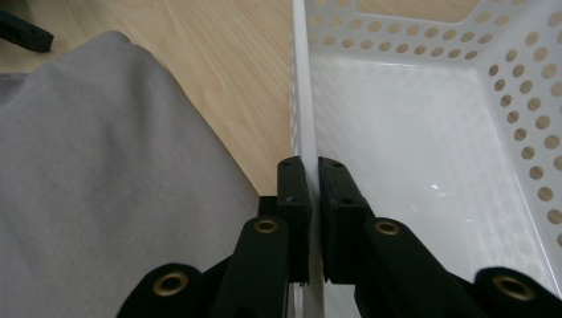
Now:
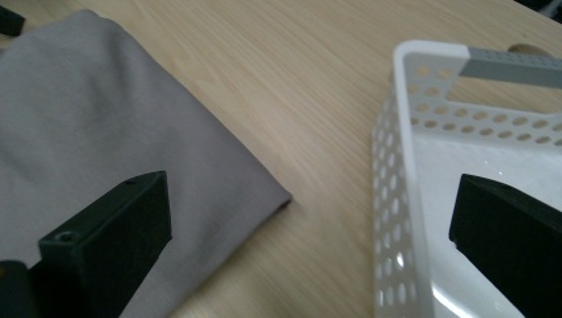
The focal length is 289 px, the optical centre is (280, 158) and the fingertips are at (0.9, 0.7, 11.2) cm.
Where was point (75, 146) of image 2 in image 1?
[77, 224]
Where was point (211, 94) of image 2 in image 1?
[242, 140]
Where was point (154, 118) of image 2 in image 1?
[173, 177]
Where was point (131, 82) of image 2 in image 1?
[152, 128]
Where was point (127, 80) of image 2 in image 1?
[148, 124]
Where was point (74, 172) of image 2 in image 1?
[72, 261]
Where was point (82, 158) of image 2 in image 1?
[83, 240]
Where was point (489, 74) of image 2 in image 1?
out of view
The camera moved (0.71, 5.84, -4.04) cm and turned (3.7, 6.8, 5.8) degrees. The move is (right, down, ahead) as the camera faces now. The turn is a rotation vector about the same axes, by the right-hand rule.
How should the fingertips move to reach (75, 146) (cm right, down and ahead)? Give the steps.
Match in image 1: (77, 224)
Lens distortion: small
Corrected for the turn = (77, 224) rotated by (-3.7, -6.8, -5.8) degrees = (26, 276)
Shift in y = 276 - 146 = 130 px
Pixels from centre = 276 - 158 = 118 px
Depth = (focal length * move down - pixels from centre * move ahead) / shift = (289 * 5.84 - 118 * (-4.04)) / 130 = (1687.76 - (-476.72)) / 130 = 2164.48 / 130 = 16.6 cm
Right of the camera: about -11.9 cm
Down from the camera: about -0.7 cm
Offset = (right, down, depth) - fingertips = (-11.9, -0.7, 16.6) - (0.9, 0.7, 11.2) = (-12.8, -1.4, 5.4) cm
Between the fingers? no
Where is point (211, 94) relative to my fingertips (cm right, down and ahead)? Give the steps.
Match in image 1: (242, 140)
Lens distortion: small
Corrected for the turn = (242, 140) rotated by (-3.7, -6.8, -5.8) degrees = (206, 164)
Shift in y = 164 - 94 = 70 px
Pixels from centre = 164 - 158 = 6 px
Depth = (focal length * move down - pixels from centre * move ahead) / shift = (289 * 5.84 - 6 * (-4.04)) / 70 = (1687.76 - (-24.24)) / 70 = 1712 / 70 = 24.5 cm
Right of the camera = (x - centre x) * depth / focal length = (211 - 280) * 24.5 / 289 = -5.8 cm
Down from the camera = (y - centre y) * depth / focal length = (94 - 158) * 24.5 / 289 = -5.4 cm
Offset = (right, down, depth) - fingertips = (-5.8, -5.4, 24.5) - (0.9, 0.7, 11.2) = (-6.7, -6.1, 13.3) cm
Between the fingers? no
